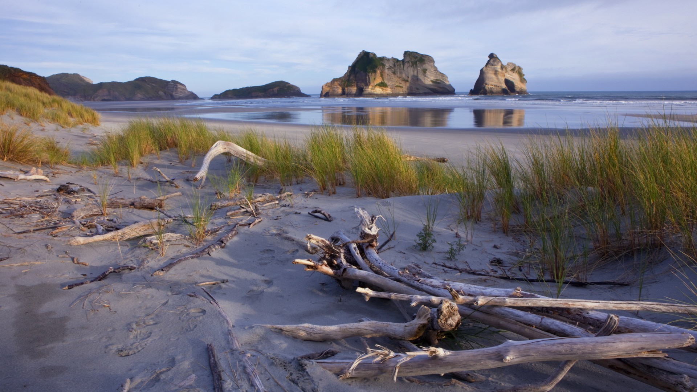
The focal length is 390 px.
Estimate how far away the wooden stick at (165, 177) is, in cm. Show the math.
Opposite edges: (153, 167), (179, 188)
Real size ≈ 44.4 cm
Apparent size = sqrt((179 - 153)^2 + (188 - 167)^2) = 33 px
Depth = focal length * real size / apparent size = 390 * 44.4 / 33 = 524.7 cm
